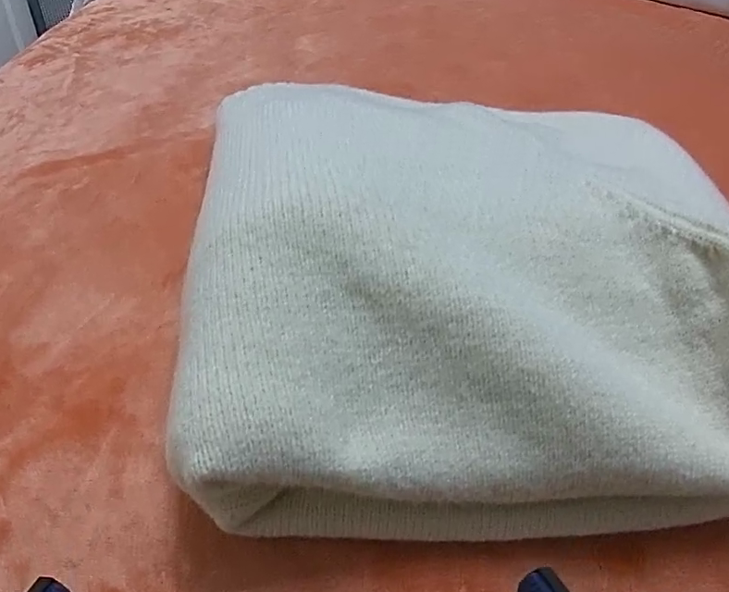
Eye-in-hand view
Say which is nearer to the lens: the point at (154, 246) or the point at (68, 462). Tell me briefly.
the point at (68, 462)
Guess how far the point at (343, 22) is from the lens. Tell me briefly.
26.0 inches from the camera.
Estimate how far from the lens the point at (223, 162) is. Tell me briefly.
Roughly 9.7 inches from the viewpoint.
